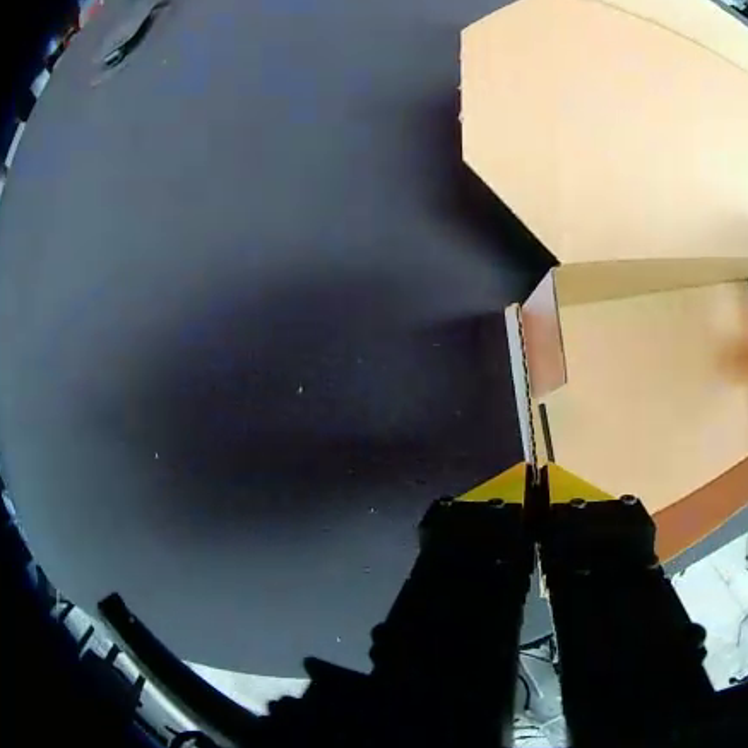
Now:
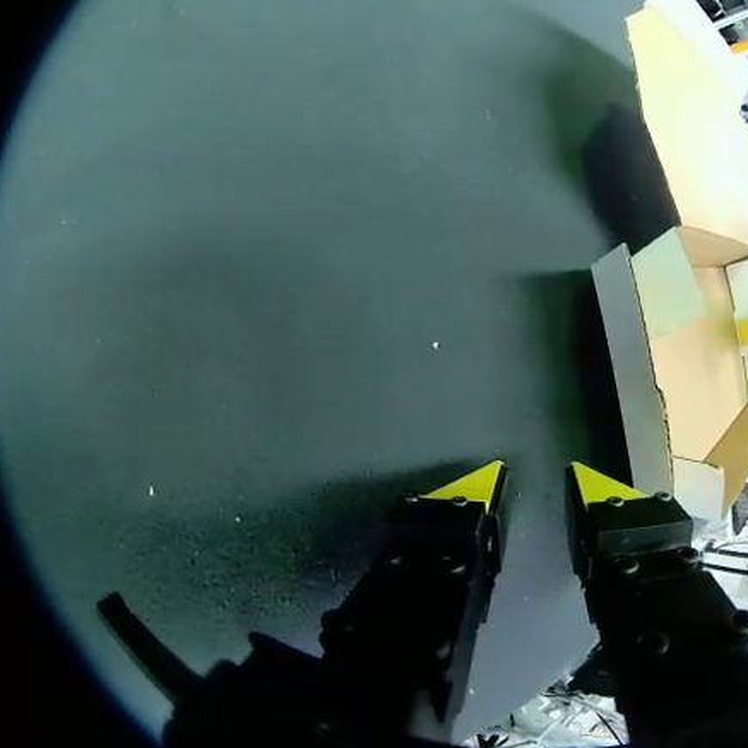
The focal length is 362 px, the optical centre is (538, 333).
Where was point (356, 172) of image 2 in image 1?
[251, 262]
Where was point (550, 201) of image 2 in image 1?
[428, 247]
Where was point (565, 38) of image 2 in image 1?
hidden
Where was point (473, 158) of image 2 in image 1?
[344, 224]
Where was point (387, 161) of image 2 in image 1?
[271, 248]
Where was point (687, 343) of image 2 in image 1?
[643, 384]
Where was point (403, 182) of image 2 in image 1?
[282, 263]
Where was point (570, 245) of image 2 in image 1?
[450, 291]
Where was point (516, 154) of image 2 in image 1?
[393, 207]
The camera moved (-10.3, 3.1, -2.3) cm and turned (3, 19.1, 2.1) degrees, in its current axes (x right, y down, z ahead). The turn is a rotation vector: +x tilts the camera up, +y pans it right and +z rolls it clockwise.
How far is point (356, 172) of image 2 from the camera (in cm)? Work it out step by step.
Same point in image 1: (251, 262)
Lens distortion: too large to triangulate
Estimated depth ≈ 9.7 cm
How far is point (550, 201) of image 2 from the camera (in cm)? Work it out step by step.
Same point in image 1: (428, 247)
Lens distortion: small
Without the rotation = (428, 247) rotated by (-3, -19.1, -2.1) degrees = (274, 260)
Disparity in x = 274 − 550 = -276 px
Pixels from centre = 274 − 538 = -264 px
Depth = (focal length × move right − pixels from centre × move ahead) ÷ disparity = (362 × (-10.3) − (-264) × (-2.3)) ÷ (-276) = (-3728.6 − 607.2) ÷ (-276) = -4335.8 ÷ (-276) = 15.7 cm
